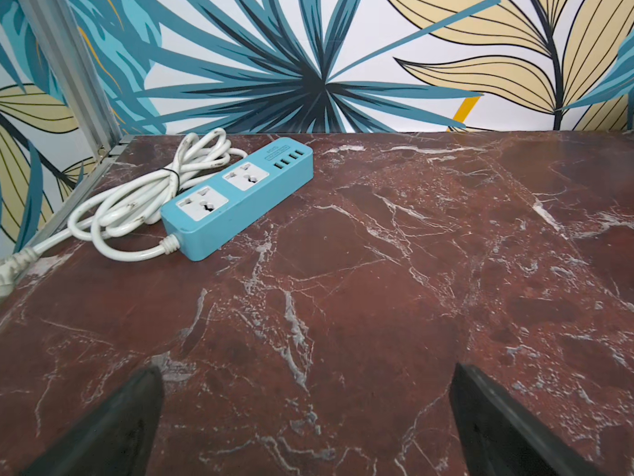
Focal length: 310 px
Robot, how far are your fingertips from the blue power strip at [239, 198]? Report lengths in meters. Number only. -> 0.19
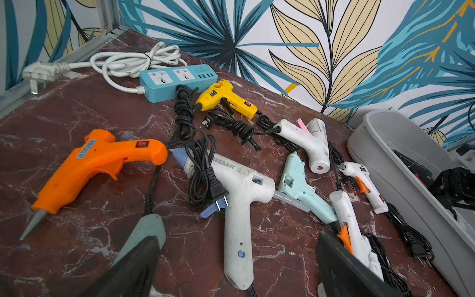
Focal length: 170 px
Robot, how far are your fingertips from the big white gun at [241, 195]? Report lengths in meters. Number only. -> 0.15
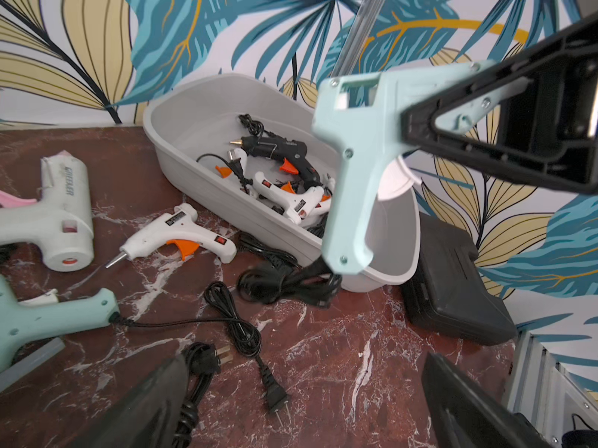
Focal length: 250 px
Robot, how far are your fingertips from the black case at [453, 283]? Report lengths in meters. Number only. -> 0.44
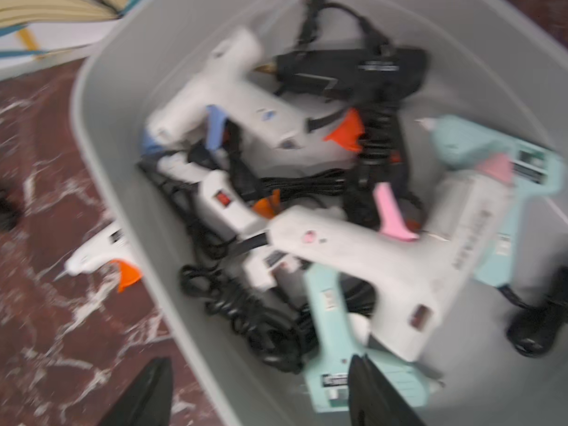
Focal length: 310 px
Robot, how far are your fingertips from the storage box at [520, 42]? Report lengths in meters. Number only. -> 0.29
